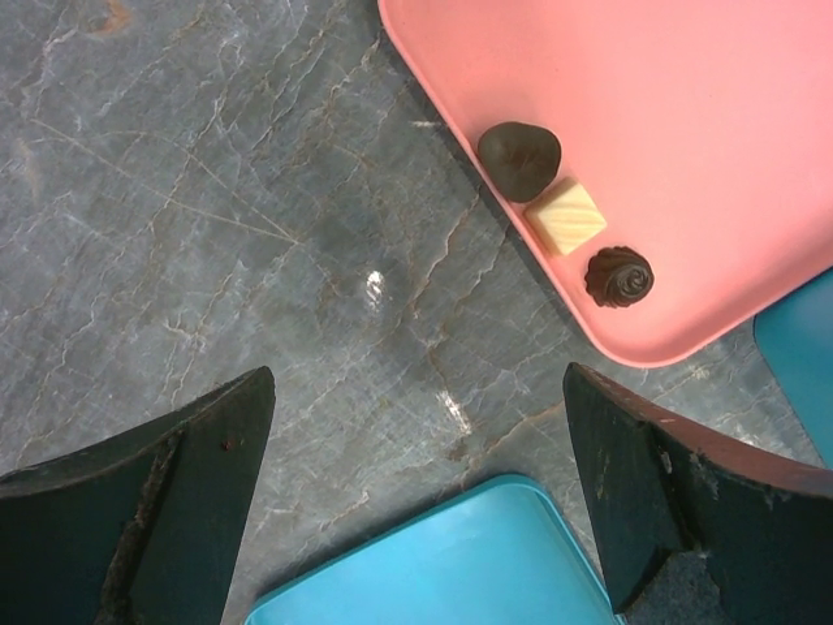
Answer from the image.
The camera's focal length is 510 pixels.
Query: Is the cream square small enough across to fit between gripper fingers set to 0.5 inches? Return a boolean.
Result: false
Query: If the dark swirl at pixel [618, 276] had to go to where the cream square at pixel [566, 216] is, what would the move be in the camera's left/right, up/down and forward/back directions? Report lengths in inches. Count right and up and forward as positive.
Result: [-1.0, +1.0, -0.2]
